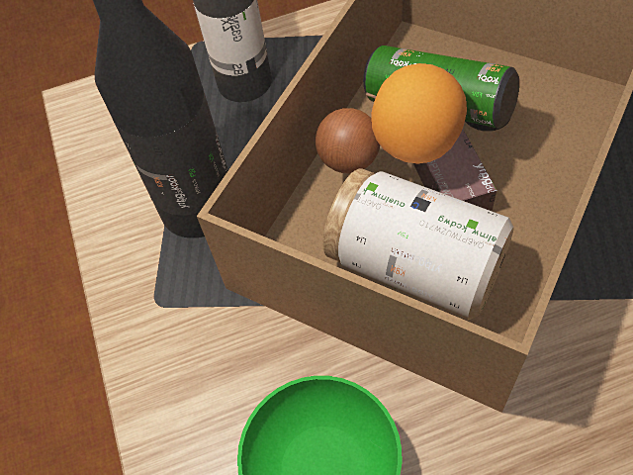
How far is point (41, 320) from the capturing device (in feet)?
4.864

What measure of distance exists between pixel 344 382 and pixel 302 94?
25.2 centimetres

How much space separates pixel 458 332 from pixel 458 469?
12.9 centimetres

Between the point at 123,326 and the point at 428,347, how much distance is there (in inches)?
10.85

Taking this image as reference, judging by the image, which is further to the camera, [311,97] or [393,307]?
[311,97]

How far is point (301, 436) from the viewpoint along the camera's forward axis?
571 millimetres

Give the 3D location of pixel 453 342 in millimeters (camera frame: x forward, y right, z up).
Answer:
(510, 97, -75)

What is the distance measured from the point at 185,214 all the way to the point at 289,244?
99 mm

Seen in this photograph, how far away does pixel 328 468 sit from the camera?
1.827 ft

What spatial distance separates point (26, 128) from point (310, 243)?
4.381 feet

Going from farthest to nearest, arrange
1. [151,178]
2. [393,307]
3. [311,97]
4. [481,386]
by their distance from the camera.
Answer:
[311,97] > [151,178] > [481,386] > [393,307]

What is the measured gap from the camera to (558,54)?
0.742 m

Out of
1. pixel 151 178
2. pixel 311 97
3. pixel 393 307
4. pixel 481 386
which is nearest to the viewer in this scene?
pixel 393 307

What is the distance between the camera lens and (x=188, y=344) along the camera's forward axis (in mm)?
626

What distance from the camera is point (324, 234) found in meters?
0.594

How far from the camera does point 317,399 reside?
56.8 cm

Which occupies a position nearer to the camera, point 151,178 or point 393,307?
point 393,307

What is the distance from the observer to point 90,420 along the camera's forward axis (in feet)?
4.468

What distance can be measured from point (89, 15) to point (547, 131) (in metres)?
1.593

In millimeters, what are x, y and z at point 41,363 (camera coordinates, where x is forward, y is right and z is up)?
(1431, -548, -251)

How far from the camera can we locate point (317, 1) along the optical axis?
1918 mm

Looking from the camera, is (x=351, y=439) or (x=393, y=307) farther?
(x=351, y=439)

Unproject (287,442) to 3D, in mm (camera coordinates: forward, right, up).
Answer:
(568, -23, -162)
